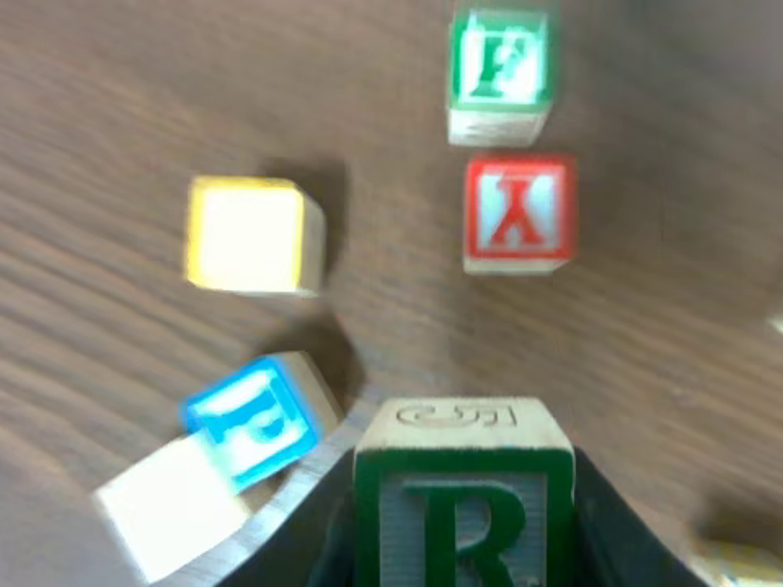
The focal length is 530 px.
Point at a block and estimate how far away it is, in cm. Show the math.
Location: (465, 459)
Edges: (356, 492), (571, 492)
Size in the image = 571 - 356 = 215 px
True size ≈ 3.0 cm
Distance = focal length * true size / size in the image = 530 * 3.0 / 215 = 7.4 cm
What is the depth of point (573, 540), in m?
0.07
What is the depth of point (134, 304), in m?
0.18
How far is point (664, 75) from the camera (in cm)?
18.7
